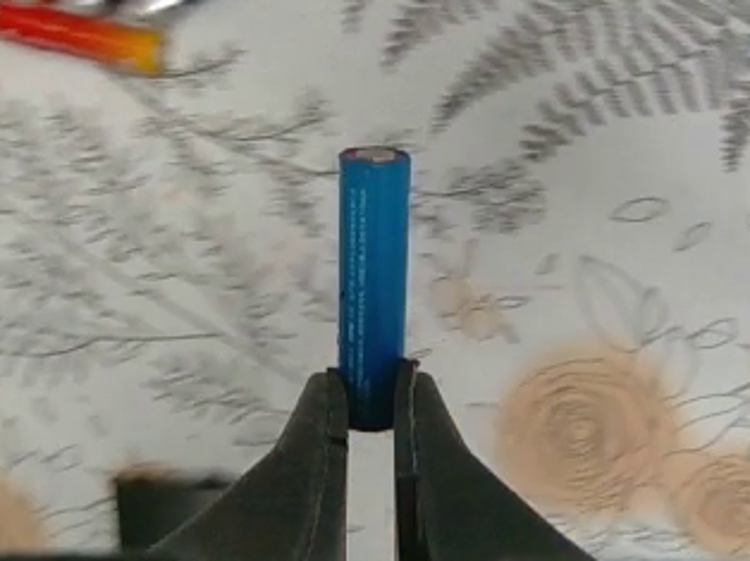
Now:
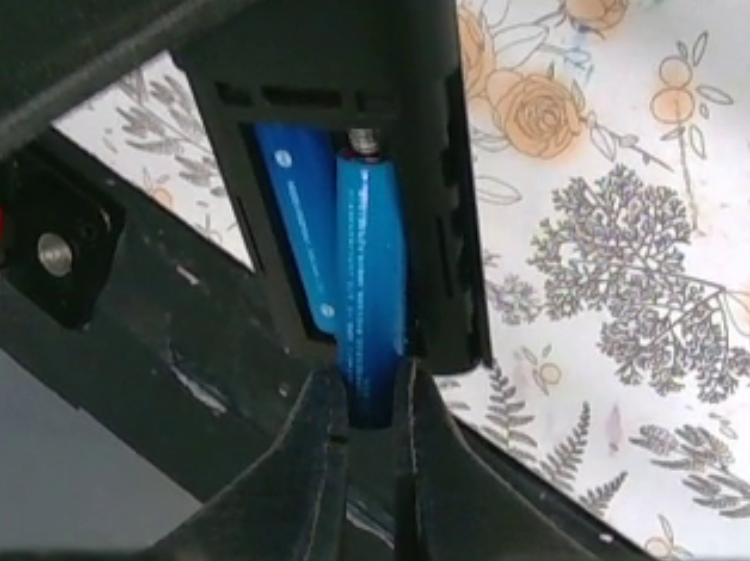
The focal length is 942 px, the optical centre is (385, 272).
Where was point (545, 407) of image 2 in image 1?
out of view
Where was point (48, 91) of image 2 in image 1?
moved
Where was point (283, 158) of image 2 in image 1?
out of view
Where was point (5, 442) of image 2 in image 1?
out of view
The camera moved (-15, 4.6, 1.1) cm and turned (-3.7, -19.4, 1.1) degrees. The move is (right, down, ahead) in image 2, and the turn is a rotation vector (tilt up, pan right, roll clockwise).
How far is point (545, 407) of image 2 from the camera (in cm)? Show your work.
Same point in image 1: out of view, so can't triangulate
Estimated depth ≈ 33.5 cm
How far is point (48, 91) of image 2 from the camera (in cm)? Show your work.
Same point in image 1: it moved, so can't triangulate
Estimated depth ≈ 11.2 cm
